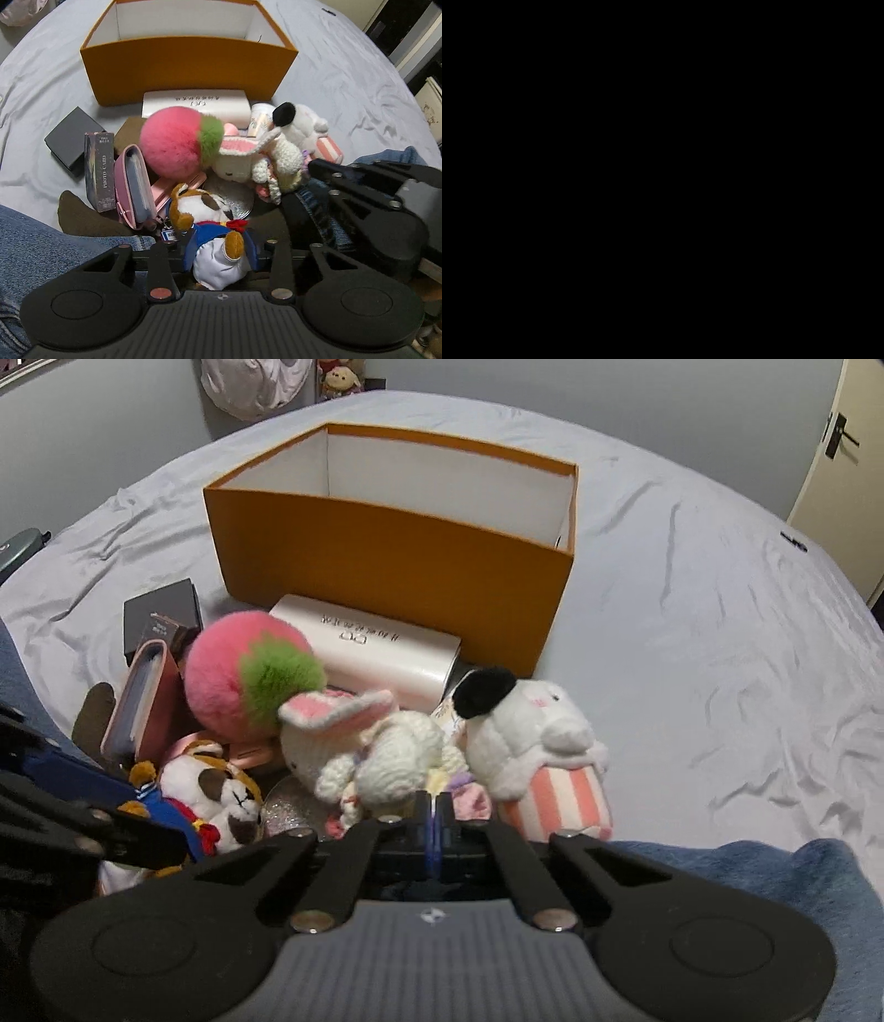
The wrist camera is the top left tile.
**what depth is the open orange box near (x=187, y=72) at
Roughly is fine. Answer in a sentence.**
The distance from the camera to the open orange box near (x=187, y=72) is 242 millimeters.

**Compare the depth of the pink binder near (x=135, y=182) and the white crochet bunny near (x=237, y=165). Which is farther? Answer in a sentence.**
For the pink binder near (x=135, y=182) versus the white crochet bunny near (x=237, y=165), the deeper object is the white crochet bunny.

**Estimate depth: the white case near (x=226, y=109). Roughly is fine. Answer in a sentence.**
The white case near (x=226, y=109) has a depth from the camera of 273 millimeters.

**So how far away from us is the pink-and-green pompom near (x=171, y=141) in this picture? Roughly is fine. Answer in a sentence.**
Relative to the camera, the pink-and-green pompom near (x=171, y=141) sits at a depth of 180 millimeters.

**Depth of the photo-card box near (x=100, y=170) from the viewer? Roughly is fine. Answer in a sentence.**
The distance from the camera to the photo-card box near (x=100, y=170) is 183 millimeters.

